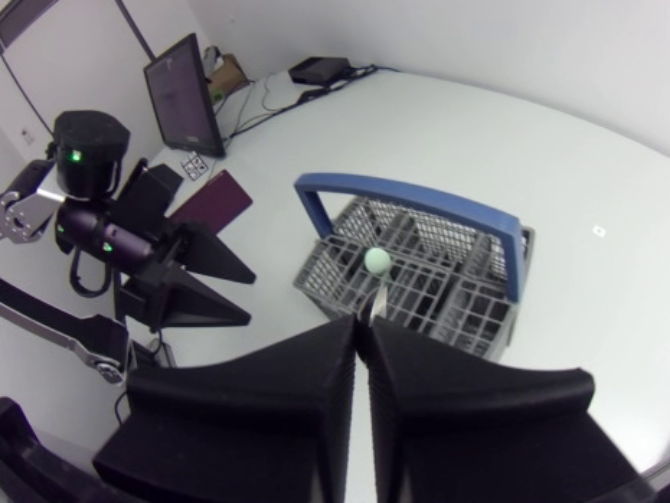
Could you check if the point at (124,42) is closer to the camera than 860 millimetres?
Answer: No
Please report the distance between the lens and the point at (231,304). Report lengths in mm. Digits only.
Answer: 249
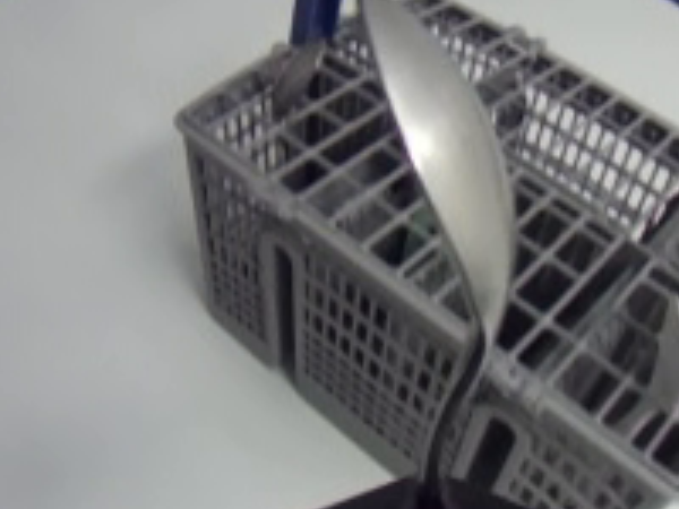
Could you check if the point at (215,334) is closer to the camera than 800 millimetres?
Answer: Yes
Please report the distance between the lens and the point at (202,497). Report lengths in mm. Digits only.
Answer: 309
